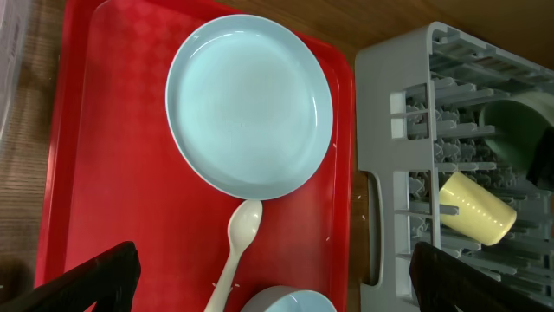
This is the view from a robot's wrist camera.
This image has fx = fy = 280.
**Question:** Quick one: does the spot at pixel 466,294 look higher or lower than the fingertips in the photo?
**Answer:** Lower

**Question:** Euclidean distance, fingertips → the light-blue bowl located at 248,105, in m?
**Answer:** Roughly 0.220 meters

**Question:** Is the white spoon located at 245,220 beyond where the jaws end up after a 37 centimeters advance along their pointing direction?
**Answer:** No

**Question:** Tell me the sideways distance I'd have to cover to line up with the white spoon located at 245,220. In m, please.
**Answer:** 0.031 meters left

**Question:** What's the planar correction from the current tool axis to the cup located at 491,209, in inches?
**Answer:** 10.1 inches right, then 5.2 inches down

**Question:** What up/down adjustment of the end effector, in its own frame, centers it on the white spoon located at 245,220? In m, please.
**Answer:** 0.107 meters down

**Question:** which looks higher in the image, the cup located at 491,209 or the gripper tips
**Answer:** The cup located at 491,209

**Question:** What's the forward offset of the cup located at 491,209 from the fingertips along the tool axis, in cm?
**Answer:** Roughly 20.2 centimeters

